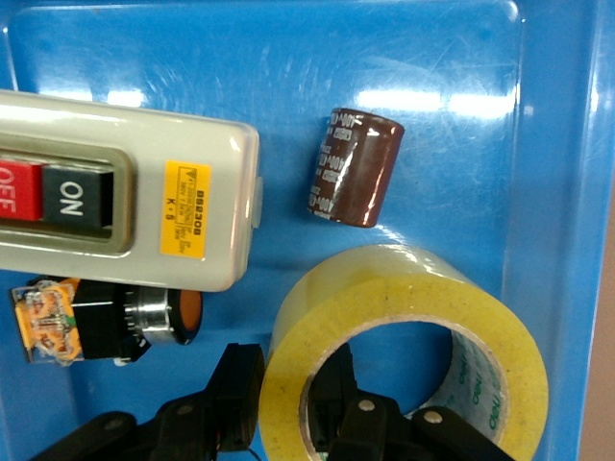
**Question:** From the spot at pixel x=480, y=421, how far is the spot at pixel x=256, y=274 (millimetres)? Answer in a sentence.
**Answer:** The spot at pixel x=480, y=421 and the spot at pixel x=256, y=274 are 112 millimeters apart.

**Question:** Need the closer of the spot at pixel x=105, y=256 and the spot at pixel x=480, y=421 to the camera. Answer in a sentence.
**Answer:** Of the spot at pixel x=105, y=256 and the spot at pixel x=480, y=421, the lower depth value goes to the spot at pixel x=105, y=256.

**Question:** Which of the two, the spot at pixel x=211, y=204 or the spot at pixel x=595, y=281, is further from the camera? Answer in a sentence.
**Answer:** Between the spot at pixel x=211, y=204 and the spot at pixel x=595, y=281, the object deeper in the scene is the spot at pixel x=595, y=281.

**Question:** Tell me the distance from the viewpoint to the spot at pixel x=537, y=255. I need it in millimetres. Answer in a sentence.
**Answer:** The camera is separated from the spot at pixel x=537, y=255 by 161 millimeters.

**Question:** I want to know how far the spot at pixel x=469, y=408 is from the spot at pixel x=105, y=256. I need it in millimetres. Answer in a sentence.
**Answer:** A straight line from the spot at pixel x=469, y=408 to the spot at pixel x=105, y=256 would be 153 millimeters long.

**Question:** If I'm looking through this camera, how far away is the spot at pixel x=256, y=274 (millimetres)? Answer in a sentence.
**Answer:** In camera coordinates, the spot at pixel x=256, y=274 has a depth of 174 millimeters.

**Question:** For this image, determine the depth of the spot at pixel x=469, y=408. I need it in millimetres. Answer in a sentence.
**Answer:** The spot at pixel x=469, y=408 has a depth from the camera of 156 millimeters.

